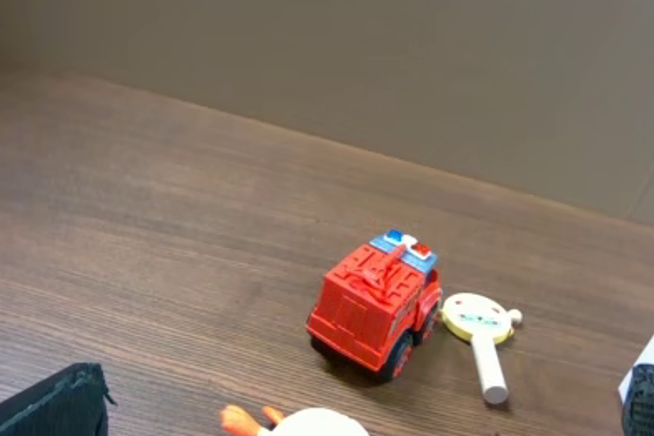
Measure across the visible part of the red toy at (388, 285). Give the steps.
Real size ≈ 8.4 cm
Endpoints: (348, 358), (414, 238)
Size in the image = √((414 − 348)² + (358 − 238)²) = 137 px
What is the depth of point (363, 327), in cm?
30.5
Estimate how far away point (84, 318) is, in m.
0.32
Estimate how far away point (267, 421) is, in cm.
28.8
